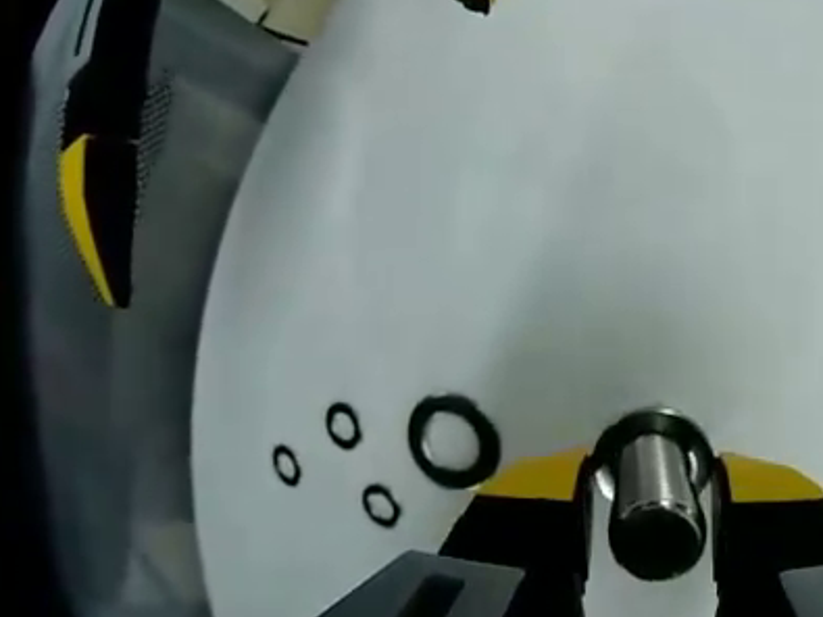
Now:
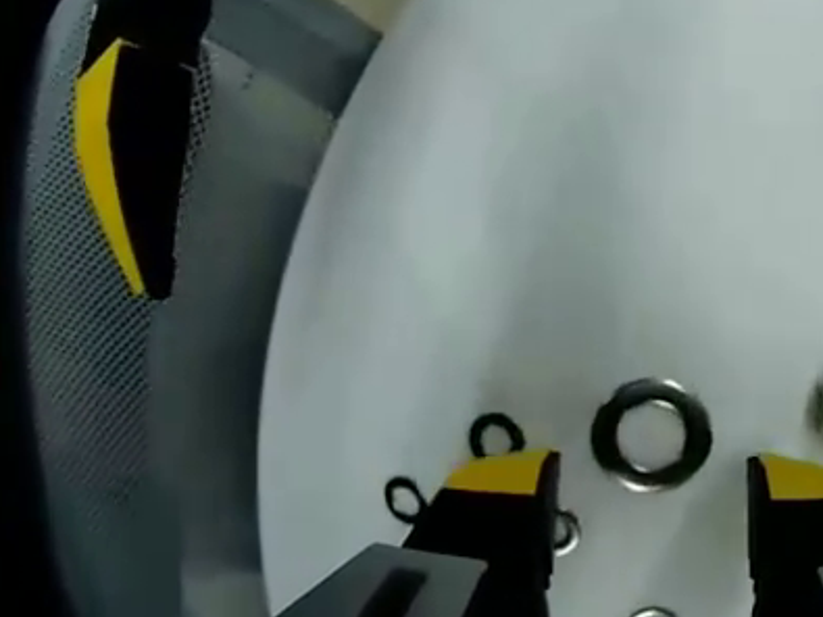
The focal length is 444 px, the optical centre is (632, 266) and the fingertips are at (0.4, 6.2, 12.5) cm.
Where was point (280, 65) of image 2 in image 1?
[213, 82]
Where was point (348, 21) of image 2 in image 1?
[271, 41]
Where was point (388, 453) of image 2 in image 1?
[317, 426]
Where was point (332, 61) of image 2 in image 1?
[256, 77]
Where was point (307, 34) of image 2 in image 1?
[233, 55]
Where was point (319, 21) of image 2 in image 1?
[244, 44]
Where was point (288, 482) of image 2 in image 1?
[222, 451]
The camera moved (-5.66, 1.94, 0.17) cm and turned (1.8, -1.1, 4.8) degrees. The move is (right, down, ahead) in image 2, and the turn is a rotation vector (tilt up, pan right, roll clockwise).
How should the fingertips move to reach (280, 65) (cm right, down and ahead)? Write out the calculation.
In image 1: (213, 82)
Lens distortion: noticeable, but triangulation still works here
Without the rotation = (213, 82) rotated by (-1.8, 1.1, -4.8) degrees = (220, 135)
Parallax in y = 135 - 65 = 70 px
Pixels from centre = 135 - 266 = -131 px
Depth = (focal length * move down - pixels from centre * move ahead) / parallax = (444 * 1.94 - (-131) * 0.17) / 70 = (861.36 - (-22.27)) / 70 = 883.63 / 70 = 12.6 cm
Right of the camera: about -14.6 cm
Down from the camera: about -8.4 cm
Offset = (right, down, depth) - fingertips = (-14.6, -8.4, 12.6) - (0.4, 6.2, 12.5) = (-15.0, -14.6, 0.1) cm
Between the fingers? no
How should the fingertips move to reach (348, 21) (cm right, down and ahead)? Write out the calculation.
In image 1: (271, 41)
Lens distortion: too large to triangulate
Depth by eye: about 14.8 cm
Right of the camera: about -12.9 cm
Down from the camera: about -11.1 cm
Offset = (right, down, depth) - fingertips = (-12.9, -11.1, 14.8) - (0.4, 6.2, 12.5) = (-13.3, -17.3, 2.3) cm
Between the fingers? no
